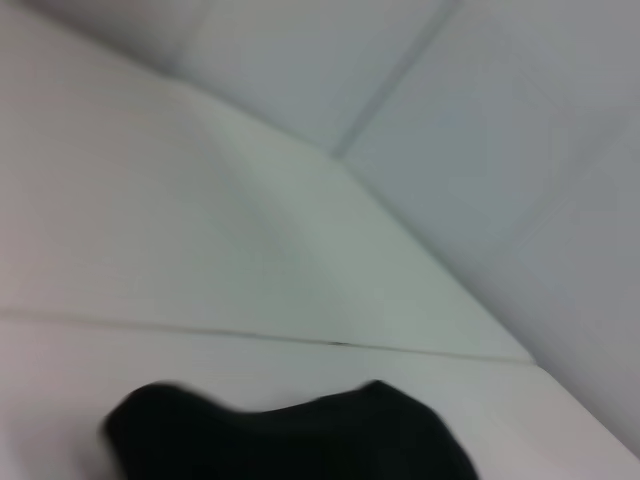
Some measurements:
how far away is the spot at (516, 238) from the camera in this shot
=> roughly 90.7 cm
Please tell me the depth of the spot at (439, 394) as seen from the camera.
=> roughly 55.8 cm
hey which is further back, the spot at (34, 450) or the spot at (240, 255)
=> the spot at (240, 255)
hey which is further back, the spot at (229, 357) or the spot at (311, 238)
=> the spot at (311, 238)
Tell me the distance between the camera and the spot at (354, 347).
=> roughly 53.4 cm
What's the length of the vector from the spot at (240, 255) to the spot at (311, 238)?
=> roughly 16.5 cm
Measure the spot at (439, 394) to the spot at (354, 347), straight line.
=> roughly 9.5 cm
